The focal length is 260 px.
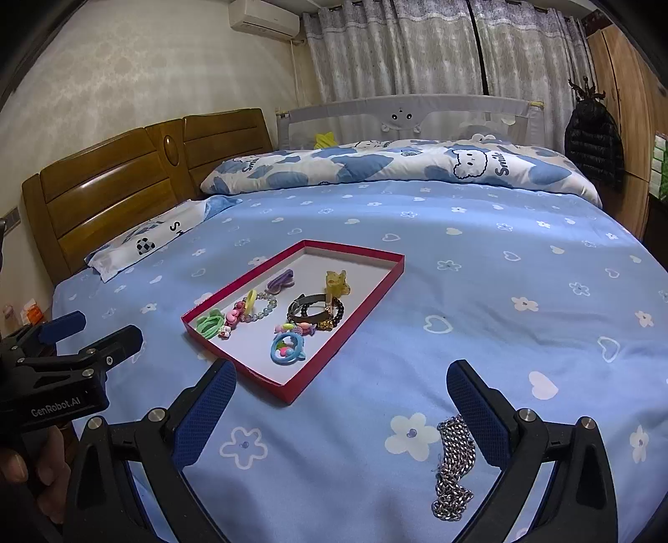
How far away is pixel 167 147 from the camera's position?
101.5cm

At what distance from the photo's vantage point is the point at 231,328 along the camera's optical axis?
12.86 inches

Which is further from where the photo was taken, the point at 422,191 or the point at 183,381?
the point at 422,191

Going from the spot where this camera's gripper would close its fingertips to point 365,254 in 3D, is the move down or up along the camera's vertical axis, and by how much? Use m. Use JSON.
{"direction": "up", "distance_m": 0.092}

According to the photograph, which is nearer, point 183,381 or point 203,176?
point 183,381

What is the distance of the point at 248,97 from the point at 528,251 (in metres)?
2.065

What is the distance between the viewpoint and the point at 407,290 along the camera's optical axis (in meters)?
0.358

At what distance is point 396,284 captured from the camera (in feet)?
1.225

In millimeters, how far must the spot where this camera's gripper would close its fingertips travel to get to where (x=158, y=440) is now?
95

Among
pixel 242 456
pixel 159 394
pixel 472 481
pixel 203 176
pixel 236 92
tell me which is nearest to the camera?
pixel 472 481

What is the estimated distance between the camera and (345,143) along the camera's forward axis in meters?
1.602

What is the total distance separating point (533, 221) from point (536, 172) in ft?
1.552

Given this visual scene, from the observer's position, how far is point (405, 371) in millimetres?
236

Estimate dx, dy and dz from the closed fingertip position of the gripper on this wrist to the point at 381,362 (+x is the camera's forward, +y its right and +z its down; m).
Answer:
(0.121, 0.042, 0.040)

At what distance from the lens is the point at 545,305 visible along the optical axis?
0.901 feet

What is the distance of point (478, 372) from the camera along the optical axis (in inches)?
8.45

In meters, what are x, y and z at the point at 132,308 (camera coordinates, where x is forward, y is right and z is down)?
(0.409, -0.432, 0.046)

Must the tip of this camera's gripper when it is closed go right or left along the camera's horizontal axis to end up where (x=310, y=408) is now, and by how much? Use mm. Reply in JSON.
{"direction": "left", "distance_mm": 27}

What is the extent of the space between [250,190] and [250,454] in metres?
1.250

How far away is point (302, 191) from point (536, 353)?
100.4cm

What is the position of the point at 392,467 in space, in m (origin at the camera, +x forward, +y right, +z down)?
(0.154, 0.040, 0.133)

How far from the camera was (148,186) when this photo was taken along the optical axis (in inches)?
38.25

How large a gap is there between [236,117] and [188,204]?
847mm

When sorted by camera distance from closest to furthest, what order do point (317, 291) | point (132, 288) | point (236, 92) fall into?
point (317, 291) → point (132, 288) → point (236, 92)

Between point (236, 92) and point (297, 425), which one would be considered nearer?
point (297, 425)

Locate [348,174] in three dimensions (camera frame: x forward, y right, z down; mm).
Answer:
(1021, 42, -476)

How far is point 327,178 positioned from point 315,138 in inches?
33.66
